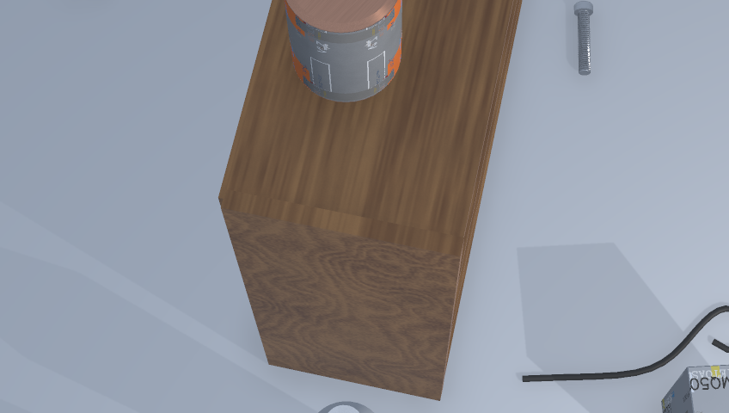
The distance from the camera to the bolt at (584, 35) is 4.8 ft.
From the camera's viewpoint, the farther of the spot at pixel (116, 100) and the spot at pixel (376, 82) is the spot at pixel (116, 100).
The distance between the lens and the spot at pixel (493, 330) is 4.5 ft.
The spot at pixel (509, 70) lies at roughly 4.8 ft from the camera.
